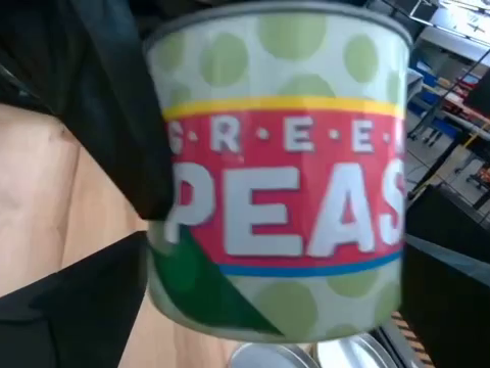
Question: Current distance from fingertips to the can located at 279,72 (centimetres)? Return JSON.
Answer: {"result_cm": 6.6}

